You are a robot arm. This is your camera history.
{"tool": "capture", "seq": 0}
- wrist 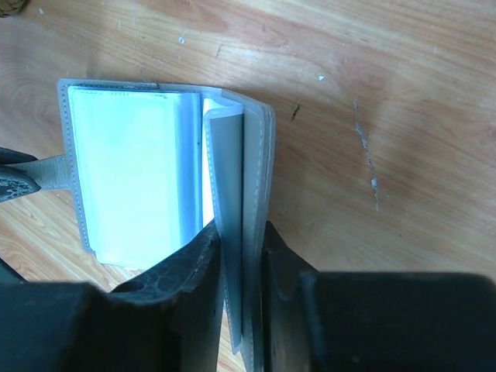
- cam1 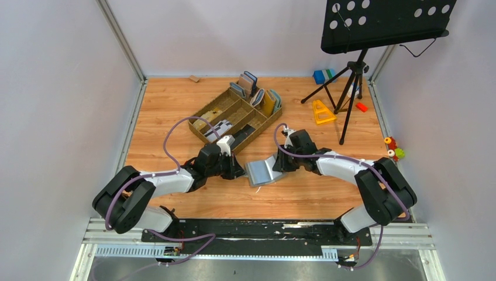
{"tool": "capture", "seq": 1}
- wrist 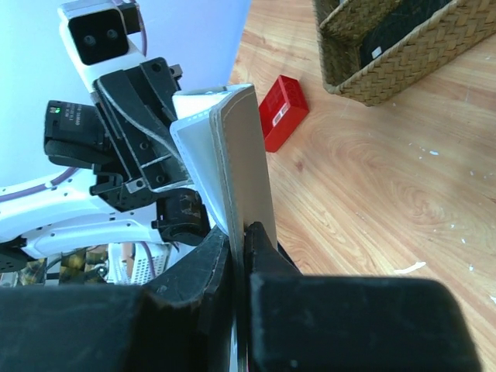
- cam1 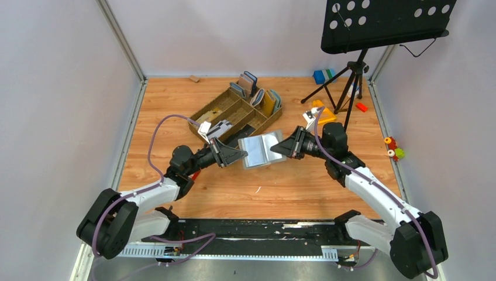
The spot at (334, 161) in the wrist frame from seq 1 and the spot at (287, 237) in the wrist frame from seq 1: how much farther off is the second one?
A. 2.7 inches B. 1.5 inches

A

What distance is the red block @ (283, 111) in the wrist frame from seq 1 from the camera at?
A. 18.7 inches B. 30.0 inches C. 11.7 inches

A

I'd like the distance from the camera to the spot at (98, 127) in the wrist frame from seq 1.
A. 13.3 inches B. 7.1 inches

A

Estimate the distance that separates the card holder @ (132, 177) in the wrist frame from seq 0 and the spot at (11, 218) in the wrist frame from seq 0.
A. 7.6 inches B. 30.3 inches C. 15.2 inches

A

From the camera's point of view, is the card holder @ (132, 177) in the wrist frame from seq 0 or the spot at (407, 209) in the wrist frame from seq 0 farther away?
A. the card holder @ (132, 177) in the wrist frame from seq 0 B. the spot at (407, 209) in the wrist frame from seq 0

A

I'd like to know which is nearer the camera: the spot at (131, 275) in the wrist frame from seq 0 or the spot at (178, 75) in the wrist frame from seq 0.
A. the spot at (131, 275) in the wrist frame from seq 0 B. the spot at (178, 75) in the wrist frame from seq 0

B

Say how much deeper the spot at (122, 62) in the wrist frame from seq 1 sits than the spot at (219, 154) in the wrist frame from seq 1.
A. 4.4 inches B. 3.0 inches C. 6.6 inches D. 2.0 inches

C

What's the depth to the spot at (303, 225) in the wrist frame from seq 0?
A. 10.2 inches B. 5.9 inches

B

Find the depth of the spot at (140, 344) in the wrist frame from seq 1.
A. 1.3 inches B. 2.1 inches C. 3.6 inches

A

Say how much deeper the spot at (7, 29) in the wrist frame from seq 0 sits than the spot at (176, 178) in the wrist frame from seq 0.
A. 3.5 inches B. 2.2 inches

B

